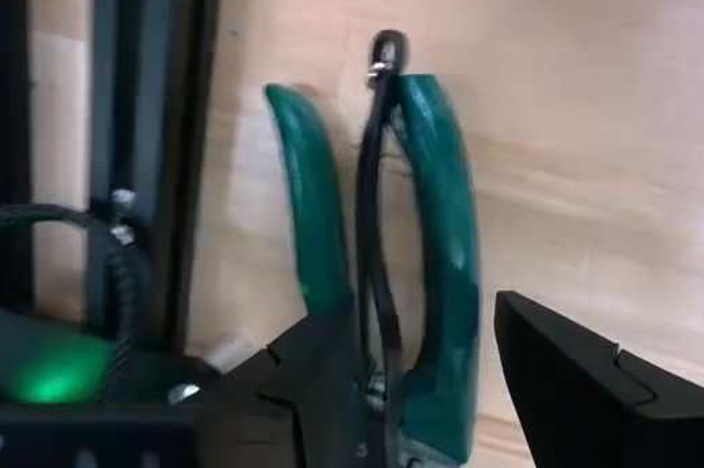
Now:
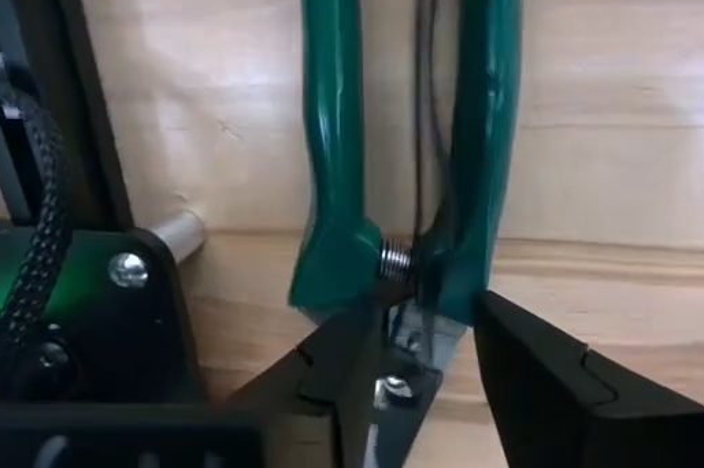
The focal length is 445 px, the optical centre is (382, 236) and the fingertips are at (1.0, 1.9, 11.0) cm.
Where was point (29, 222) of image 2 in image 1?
[101, 330]
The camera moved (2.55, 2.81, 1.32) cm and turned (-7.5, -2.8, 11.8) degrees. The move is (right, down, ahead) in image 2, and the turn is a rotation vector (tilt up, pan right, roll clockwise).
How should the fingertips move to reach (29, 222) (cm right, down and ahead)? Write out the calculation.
In image 1: (101, 330)
Lens distortion: small
Corrected for the turn = (101, 330) rotated by (7.5, 2.8, -11.8) degrees = (155, 319)
Disparity in x = 155 - 29 = 126 px
Pixels from centre = 155 - 382 = -227 px
Depth = (focal length * move right - pixels from centre * move ahead) / disparity = (445 * 2.55 - (-227) * 1.32) / 126 = (1134.75 - (-299.64)) / 126 = 1434.39 / 126 = 11.4 cm
Right of the camera = (x - centre x) * depth / focal length = (29 - 382) * 11.4 / 445 = -9.0 cm
Down from the camera = (y - centre y) * depth / focal length = (222 - 236) * 11.4 / 445 = -0.4 cm
Offset = (right, down, depth) - fingertips = (-9.0, -0.4, 11.4) - (1.0, 1.9, 11.0) = (-10.0, -2.3, 0.4) cm
Between the fingers? no
